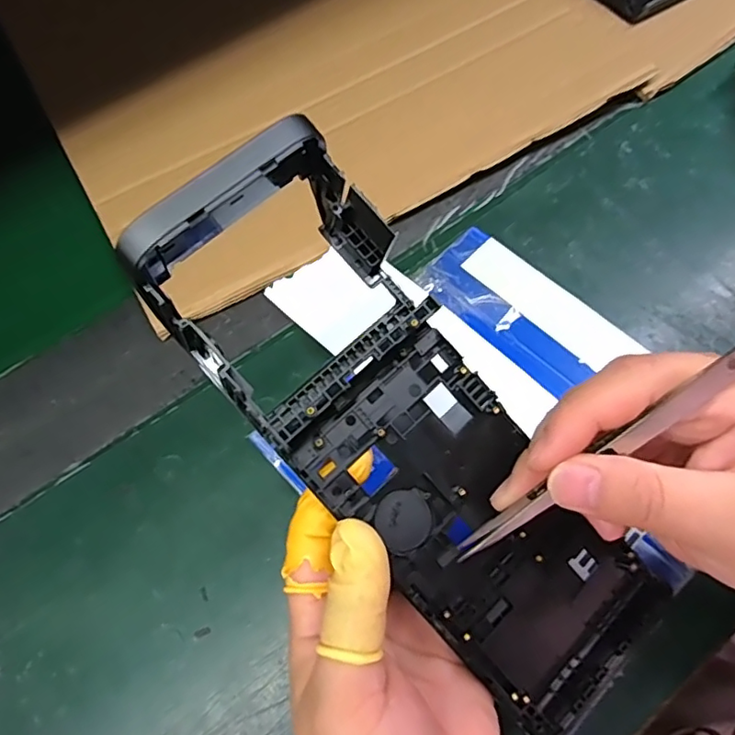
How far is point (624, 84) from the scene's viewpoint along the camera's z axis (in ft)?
1.264

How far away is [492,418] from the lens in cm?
21.3

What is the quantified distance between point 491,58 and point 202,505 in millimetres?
369

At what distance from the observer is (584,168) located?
0.376 meters

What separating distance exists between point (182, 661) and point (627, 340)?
0.942 feet

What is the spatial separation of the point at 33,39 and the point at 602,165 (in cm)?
45.6

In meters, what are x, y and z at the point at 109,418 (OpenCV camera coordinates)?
(-0.143, 0.028, 0.314)

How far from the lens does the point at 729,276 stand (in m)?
0.342

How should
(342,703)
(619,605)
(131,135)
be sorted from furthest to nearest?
(131,135) > (619,605) > (342,703)

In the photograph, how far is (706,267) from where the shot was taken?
345 mm

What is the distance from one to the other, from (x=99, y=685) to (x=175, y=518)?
0.080 meters

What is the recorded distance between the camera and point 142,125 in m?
0.422

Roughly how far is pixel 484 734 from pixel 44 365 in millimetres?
292

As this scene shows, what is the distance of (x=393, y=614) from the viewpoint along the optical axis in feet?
0.680

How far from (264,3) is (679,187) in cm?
37.2

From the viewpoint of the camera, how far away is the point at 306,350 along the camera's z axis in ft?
1.057

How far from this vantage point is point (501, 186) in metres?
0.371

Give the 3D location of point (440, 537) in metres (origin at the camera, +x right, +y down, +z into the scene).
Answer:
(0.026, 0.061, 0.201)

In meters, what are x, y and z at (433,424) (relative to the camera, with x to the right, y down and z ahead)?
(0.025, 0.021, 0.210)

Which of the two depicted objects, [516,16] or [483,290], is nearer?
[483,290]

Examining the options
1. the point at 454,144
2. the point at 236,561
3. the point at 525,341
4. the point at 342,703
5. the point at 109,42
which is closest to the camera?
the point at 342,703

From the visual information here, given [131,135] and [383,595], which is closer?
[383,595]
